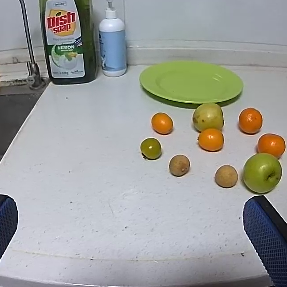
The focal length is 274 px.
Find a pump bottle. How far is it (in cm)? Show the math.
Pixel: (111, 41)
Edge pixels: (98, 37), (125, 35)
Size in the image = sqrt((125 - 98)^2 + (37 - 35)^2) = 27 px
Real size: about 6.2 cm
Depth = focal length * real size / size in the image = 274 * 6.2 / 27 = 62.9 cm
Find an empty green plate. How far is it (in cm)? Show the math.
Pixel: (191, 82)
Edge pixels: (139, 81), (243, 87)
Size in the image = sqrt((243 - 139)^2 + (87 - 81)^2) = 104 px
Real size: about 22.0 cm
Depth = focal length * real size / size in the image = 274 * 22.0 / 104 = 58.0 cm
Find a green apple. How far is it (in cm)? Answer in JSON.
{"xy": [262, 173], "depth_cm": 29.2}
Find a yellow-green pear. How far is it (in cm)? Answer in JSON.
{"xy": [208, 116], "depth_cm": 40.7}
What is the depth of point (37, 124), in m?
0.475
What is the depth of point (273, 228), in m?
0.082
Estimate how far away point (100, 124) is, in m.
0.467
